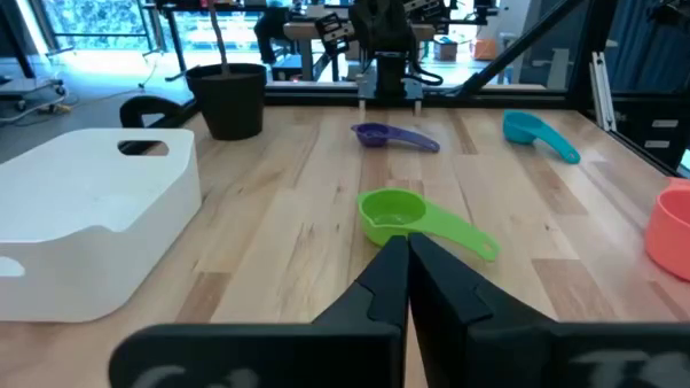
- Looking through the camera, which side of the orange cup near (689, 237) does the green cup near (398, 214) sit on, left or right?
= left
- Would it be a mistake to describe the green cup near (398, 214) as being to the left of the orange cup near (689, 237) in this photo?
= no
